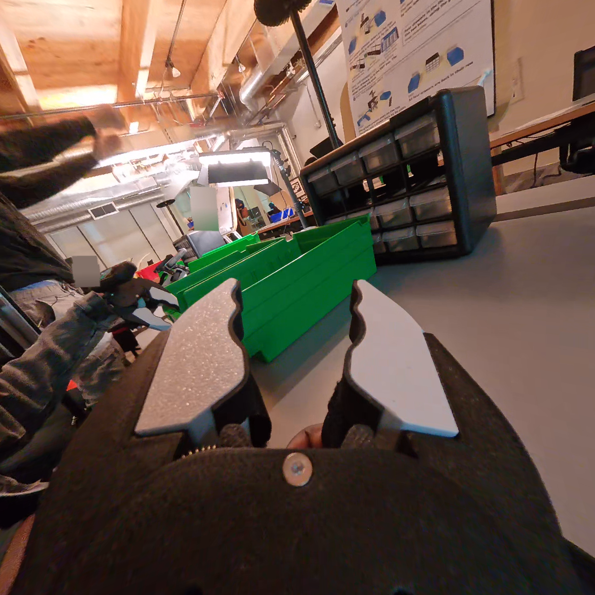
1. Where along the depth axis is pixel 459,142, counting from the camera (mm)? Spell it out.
Three hundred eleven millimetres.
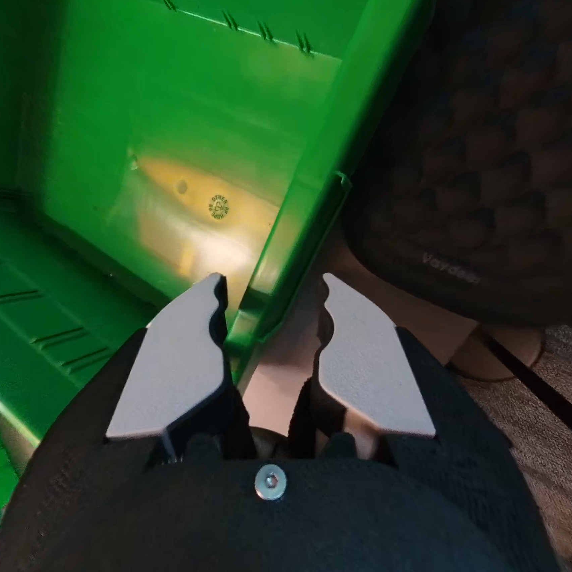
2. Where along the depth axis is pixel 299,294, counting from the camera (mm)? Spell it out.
One hundred sixty-five millimetres.
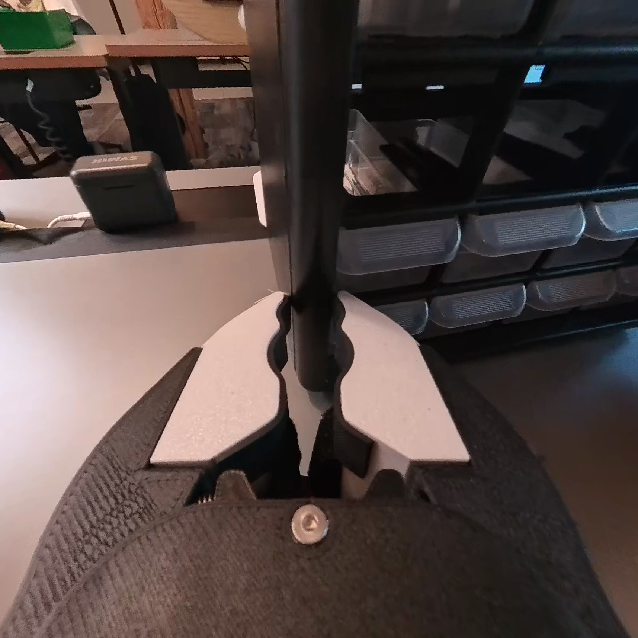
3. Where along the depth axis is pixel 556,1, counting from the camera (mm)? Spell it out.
Eighty millimetres.
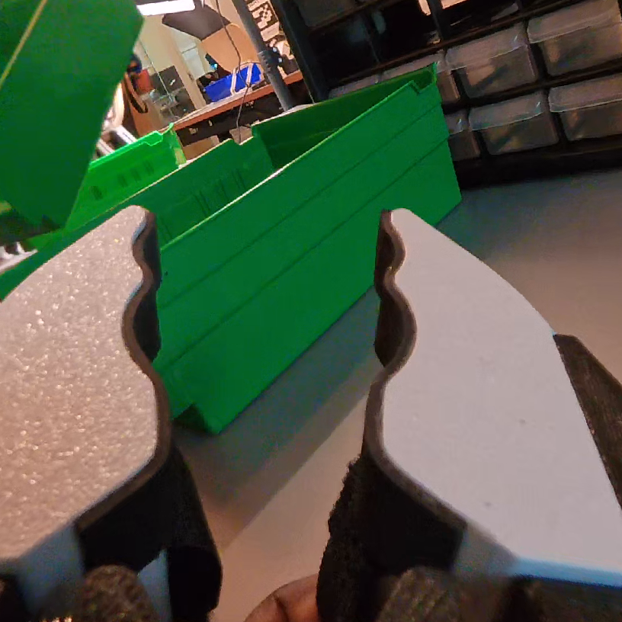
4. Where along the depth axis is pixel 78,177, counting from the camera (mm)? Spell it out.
Four hundred forty-three millimetres.
